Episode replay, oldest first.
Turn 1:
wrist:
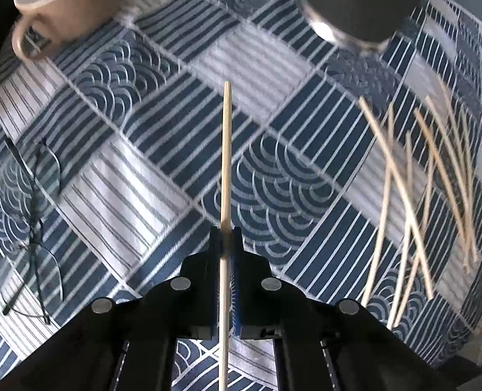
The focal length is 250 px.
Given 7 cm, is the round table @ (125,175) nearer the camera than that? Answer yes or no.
No

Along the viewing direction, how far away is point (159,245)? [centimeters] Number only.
15.4

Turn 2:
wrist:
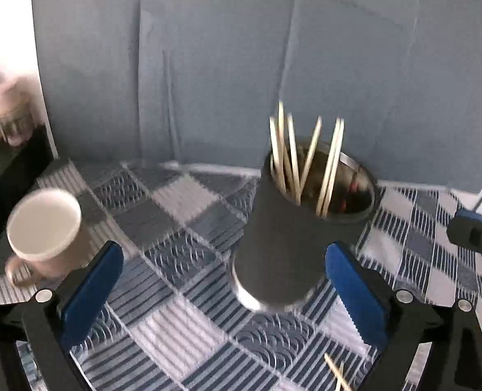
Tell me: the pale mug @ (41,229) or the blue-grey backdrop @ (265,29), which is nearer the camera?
pale mug

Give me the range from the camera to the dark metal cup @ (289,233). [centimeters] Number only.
18.8

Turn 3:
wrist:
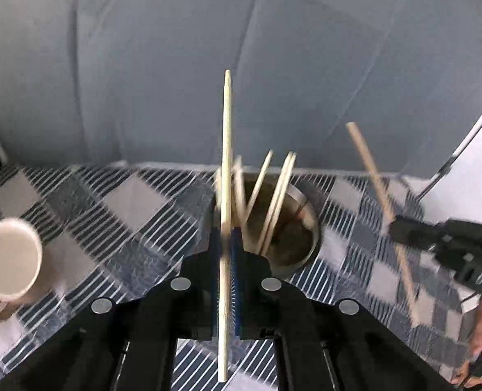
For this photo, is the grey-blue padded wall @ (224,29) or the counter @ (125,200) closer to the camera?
grey-blue padded wall

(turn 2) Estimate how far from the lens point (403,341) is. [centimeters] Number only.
5.1

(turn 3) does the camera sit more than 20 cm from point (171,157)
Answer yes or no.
Yes

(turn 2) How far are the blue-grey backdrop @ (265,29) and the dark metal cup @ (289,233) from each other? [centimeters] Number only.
25.3

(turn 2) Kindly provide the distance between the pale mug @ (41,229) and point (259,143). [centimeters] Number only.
33.8

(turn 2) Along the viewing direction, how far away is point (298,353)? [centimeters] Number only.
23.5

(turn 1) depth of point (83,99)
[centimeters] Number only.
15.8

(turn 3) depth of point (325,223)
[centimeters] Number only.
45.2

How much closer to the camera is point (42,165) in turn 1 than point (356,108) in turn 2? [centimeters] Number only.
21.2

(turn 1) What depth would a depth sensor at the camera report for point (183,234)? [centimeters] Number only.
15.7

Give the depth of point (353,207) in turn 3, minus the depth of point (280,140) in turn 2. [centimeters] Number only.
29.3

